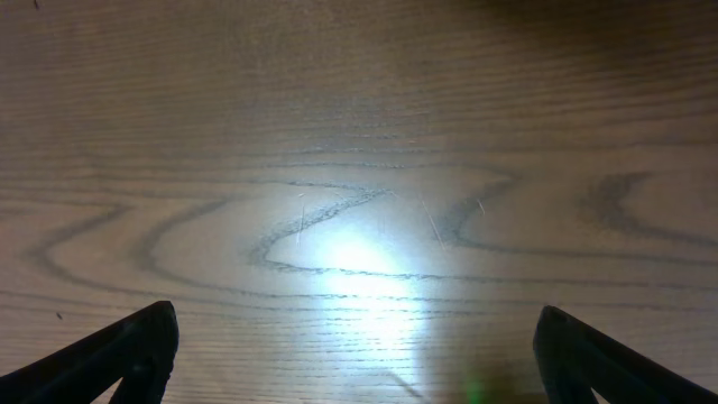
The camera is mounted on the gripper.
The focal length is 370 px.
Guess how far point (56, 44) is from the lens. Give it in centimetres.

24.8

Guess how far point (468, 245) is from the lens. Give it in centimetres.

24.7

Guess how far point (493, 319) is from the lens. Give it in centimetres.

25.9

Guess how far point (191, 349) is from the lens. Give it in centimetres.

30.5

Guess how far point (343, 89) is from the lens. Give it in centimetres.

23.1

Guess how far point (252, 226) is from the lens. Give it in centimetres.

26.5

